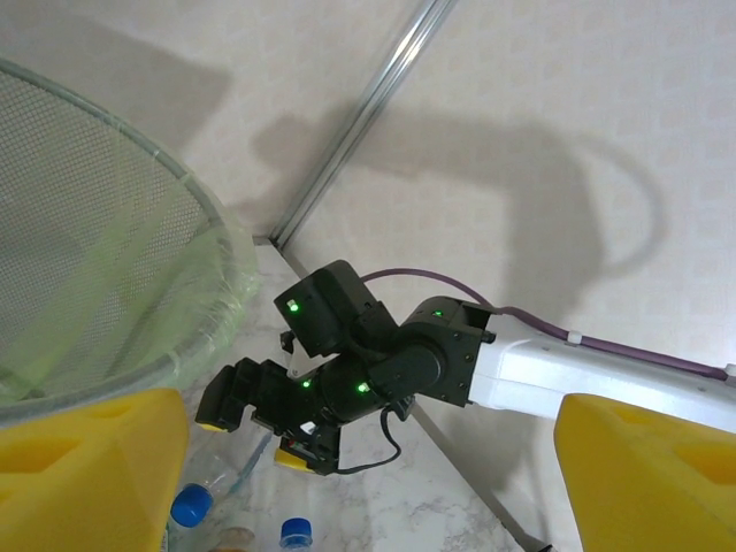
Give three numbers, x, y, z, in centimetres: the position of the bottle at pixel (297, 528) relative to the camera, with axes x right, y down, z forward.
(-6.8, 24.9, 43.7)
